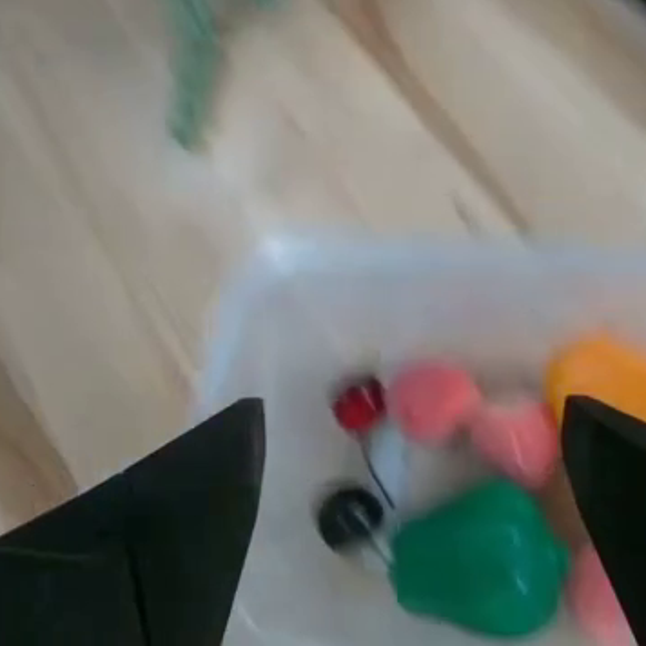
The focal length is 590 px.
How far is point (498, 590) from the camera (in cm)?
17.3
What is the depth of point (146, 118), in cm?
29.9
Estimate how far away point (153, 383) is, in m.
0.27
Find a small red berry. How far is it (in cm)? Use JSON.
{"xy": [360, 401], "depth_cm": 22.1}
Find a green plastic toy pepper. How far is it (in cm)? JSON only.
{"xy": [481, 556], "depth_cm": 17.6}
